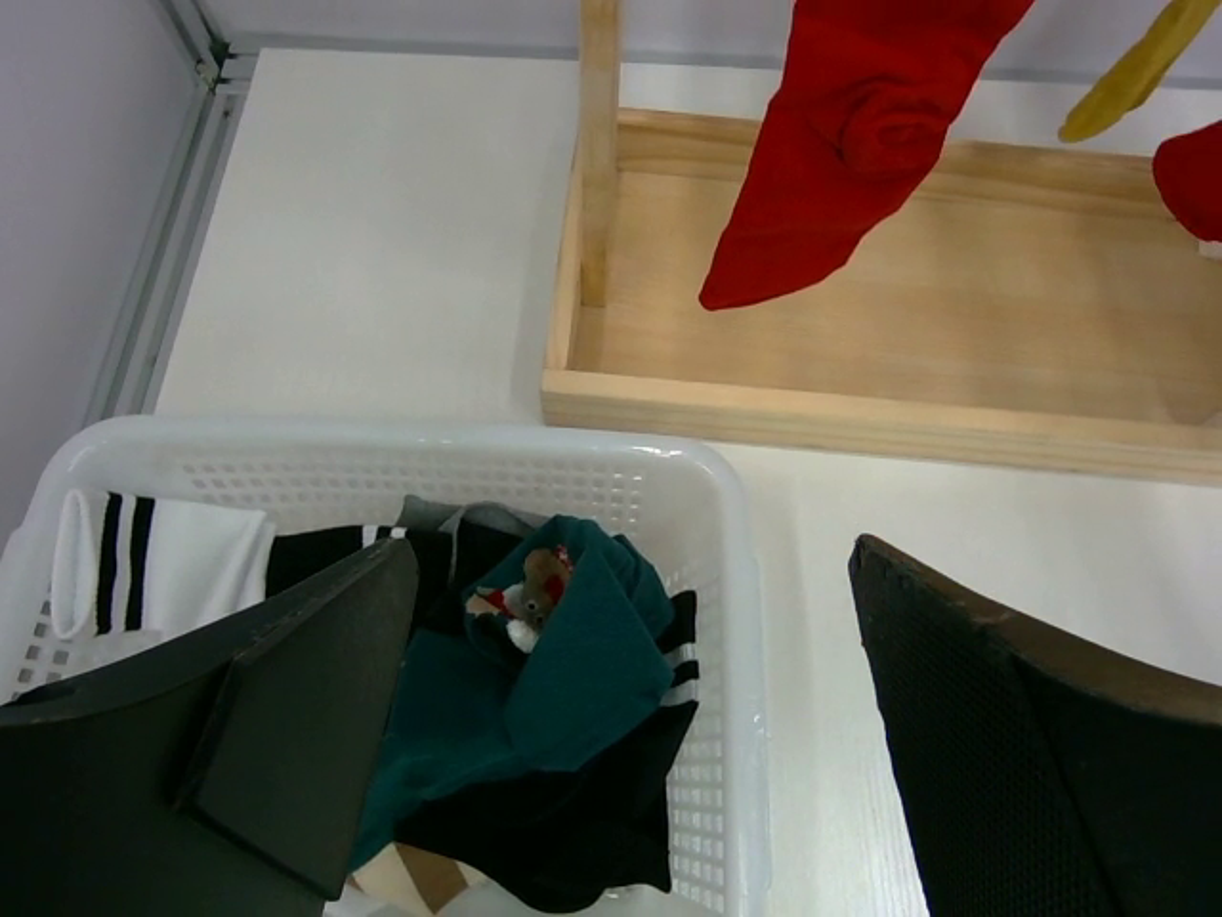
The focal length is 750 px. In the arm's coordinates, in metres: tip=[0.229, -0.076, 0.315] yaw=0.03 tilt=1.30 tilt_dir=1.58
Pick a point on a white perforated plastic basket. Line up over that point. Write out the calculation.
White perforated plastic basket: pixel (316, 472)
Where the gripper would land: (607, 694)
Error right in the picture ≈ -0.155 m
Error up in the picture ≈ 0.113 m
Picture right, in the arm's axes = (cos(yaw), sin(yaw)) = (cos(0.03), sin(0.03)) = (1.000, 0.030)
Picture up, in the arm's axes = (-sin(yaw), cos(yaw)) = (-0.030, 1.000)
Move = error right × picture right + error up × picture up = -0.155 × (1.000, 0.030) + 0.113 × (-0.030, 1.000) = (-0.158, 0.108) m
Target = tip + move = (0.229, -0.076) + (-0.158, 0.108) = (0.071, 0.032) m
Distance to move = √((-0.158)² + 0.108²) = 0.191 m
Lined up to begin with (within 0.02 m)? 0.191 ≥ 0.02, so no
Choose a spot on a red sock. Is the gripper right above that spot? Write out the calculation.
Red sock: pixel (1186, 161)
Where the gripper would land: (607, 694)
Error right in the picture ≈ 0.318 m
Error up in the picture ≈ 0.276 m
Picture right, in the arm's axes = (cos(yaw), sin(yaw)) = (cos(0.03), sin(0.03)) = (1.000, 0.030)
Picture up, in the arm's axes = (-sin(yaw), cos(yaw)) = (-0.030, 1.000)
Move = error right × picture right + error up × picture up = 0.318 × (1.000, 0.030) + 0.276 × (-0.030, 1.000) = (0.310, 0.286) m
Target = tip + move = (0.229, -0.076) + (0.310, 0.286) = (0.539, 0.210) m
Distance to move = √(0.310² + 0.286²) = 0.422 m
Lined up (within 0.02 m)? 0.422 ≥ 0.02, so no
